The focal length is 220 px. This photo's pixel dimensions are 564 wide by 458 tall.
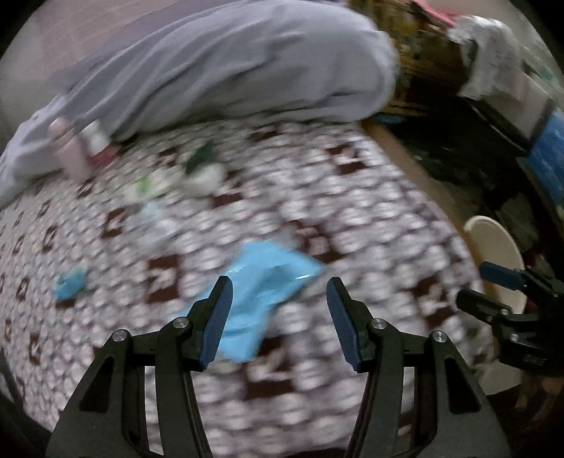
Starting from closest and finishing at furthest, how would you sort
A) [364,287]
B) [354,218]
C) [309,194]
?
[364,287] → [354,218] → [309,194]

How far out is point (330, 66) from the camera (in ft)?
0.79

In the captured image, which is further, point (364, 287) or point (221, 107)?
point (221, 107)

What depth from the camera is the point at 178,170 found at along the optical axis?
0.32 metres

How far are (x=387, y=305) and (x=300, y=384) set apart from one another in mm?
104

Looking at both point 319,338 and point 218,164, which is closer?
point 319,338

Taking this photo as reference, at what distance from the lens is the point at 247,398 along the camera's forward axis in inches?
5.58

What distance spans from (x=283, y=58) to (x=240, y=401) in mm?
390

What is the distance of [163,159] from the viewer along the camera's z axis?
33.5 cm

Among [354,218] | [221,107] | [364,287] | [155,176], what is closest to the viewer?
[364,287]

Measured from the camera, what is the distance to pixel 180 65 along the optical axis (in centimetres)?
23.7

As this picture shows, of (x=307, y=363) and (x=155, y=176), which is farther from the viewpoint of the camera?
(x=155, y=176)

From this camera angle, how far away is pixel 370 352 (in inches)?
2.56

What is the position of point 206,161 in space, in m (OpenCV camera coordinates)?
(-0.092, -0.088, 0.256)

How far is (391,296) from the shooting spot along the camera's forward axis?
181 mm

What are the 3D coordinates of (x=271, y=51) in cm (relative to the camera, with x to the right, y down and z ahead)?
(-1.0, -24.5, 22.2)

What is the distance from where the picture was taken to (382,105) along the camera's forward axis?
294 millimetres

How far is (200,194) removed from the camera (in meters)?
0.28

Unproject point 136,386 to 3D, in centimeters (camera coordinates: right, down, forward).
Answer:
(-5.0, 5.5, 4.9)

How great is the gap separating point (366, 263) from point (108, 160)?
0.49 metres

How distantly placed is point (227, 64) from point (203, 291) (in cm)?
29.9

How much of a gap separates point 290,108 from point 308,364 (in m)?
0.34
